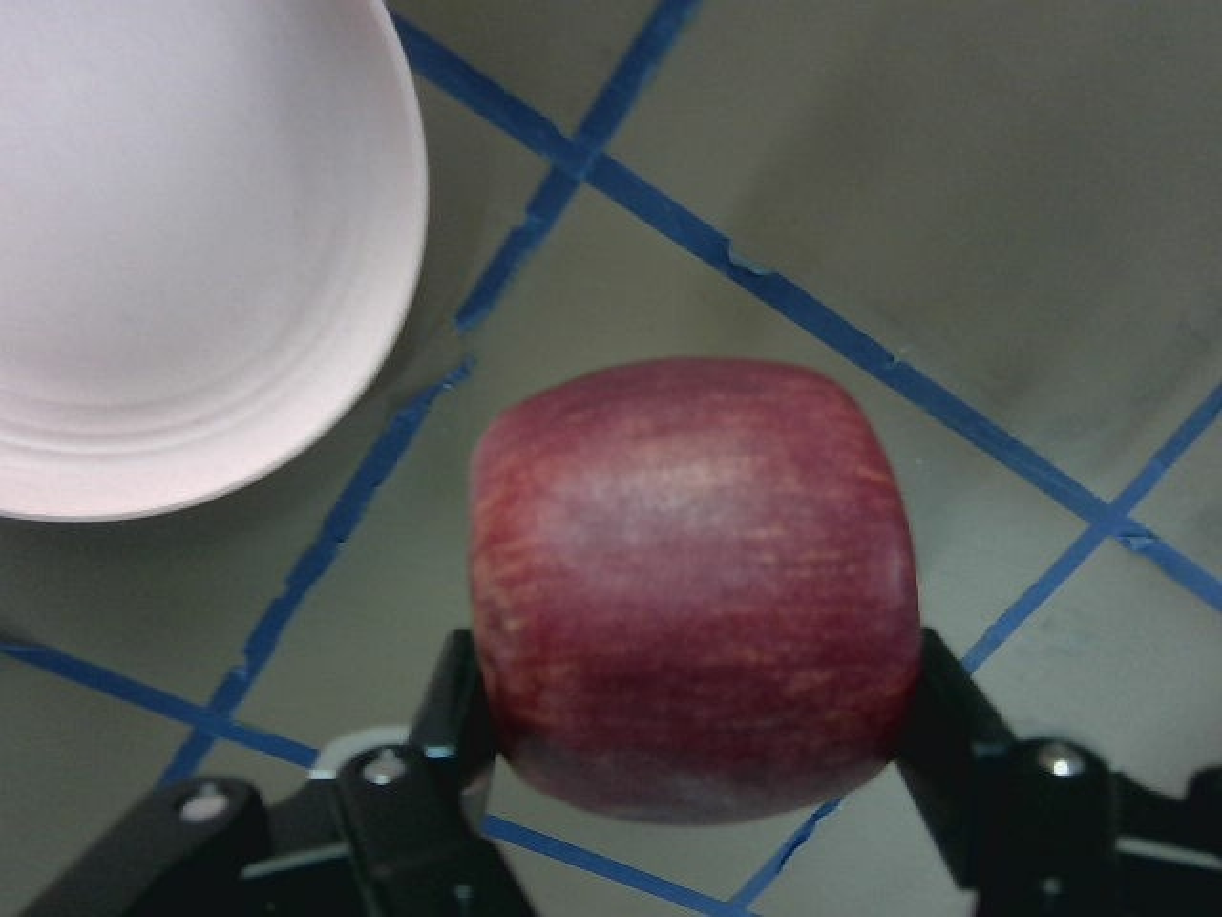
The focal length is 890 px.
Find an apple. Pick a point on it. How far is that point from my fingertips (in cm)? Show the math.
Where the fingertips would meet: pixel (690, 672), depth ≈ 15.9 cm
Apple: pixel (697, 621), depth ≈ 12.0 cm
Forward = object depth - fingertip depth = 12.0 - 15.9 = -3.9 cm
Right of the fingertips ≈ -0.2 cm
Down from the fingertips ≈ -1.6 cm
Distance = √(forward² + right² + down²) = √((-3.9)² + (-0.2)² + (-1.6)²) = 4.2 cm
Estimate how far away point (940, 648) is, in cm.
14.1
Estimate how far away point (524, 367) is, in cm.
28.7
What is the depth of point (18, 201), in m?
0.24
